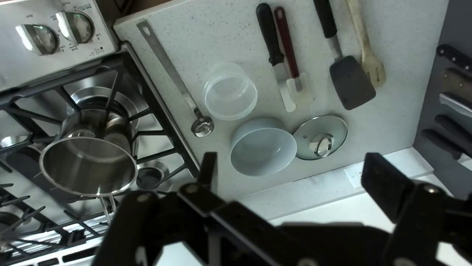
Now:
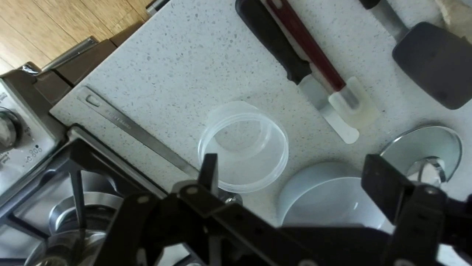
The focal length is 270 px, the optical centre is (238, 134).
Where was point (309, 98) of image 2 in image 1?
[276, 76]
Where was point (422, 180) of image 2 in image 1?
[319, 148]
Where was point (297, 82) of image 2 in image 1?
[273, 65]
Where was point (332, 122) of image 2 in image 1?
[283, 95]
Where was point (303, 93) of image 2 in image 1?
[274, 72]
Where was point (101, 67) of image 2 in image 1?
[160, 12]
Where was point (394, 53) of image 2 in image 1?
[330, 67]
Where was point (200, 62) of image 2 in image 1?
[222, 32]
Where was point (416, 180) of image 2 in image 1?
[316, 145]
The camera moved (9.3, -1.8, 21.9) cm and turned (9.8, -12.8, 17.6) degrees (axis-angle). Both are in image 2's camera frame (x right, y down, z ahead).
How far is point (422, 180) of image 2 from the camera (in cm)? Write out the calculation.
Match in image 1: (319, 148)
Lens distortion: small
Without the rotation = (319, 148) rotated by (-9.8, 12.8, -17.6) degrees = (400, 160)
Parallax in x = 400 - 422 = -22 px
Pixels from centre = 400 - 238 = 162 px
Depth = (focal length * move right - pixels from centre * move ahead) / parallax = (270 * 9.3 - 162 * 21.9) / (-22) = (2511 - 3547.8) / (-22) = -1036.8 / (-22) = 47.1 cm
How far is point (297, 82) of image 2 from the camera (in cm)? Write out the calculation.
Match in image 1: (273, 65)
Lens distortion: small
Without the rotation = (273, 65) rotated by (-9.8, 12.8, -17.6) degrees = (318, 93)
Parallax in x = 318 - 297 = 21 px
Pixels from centre = 318 - 238 = 80 px
Depth = (focal length * move right - pixels from centre * move ahead) / parallax = (270 * 9.3 - 80 * 21.9) / 21 = (2511 - 1752) / 21 = 759 / 21 = 36.1 cm
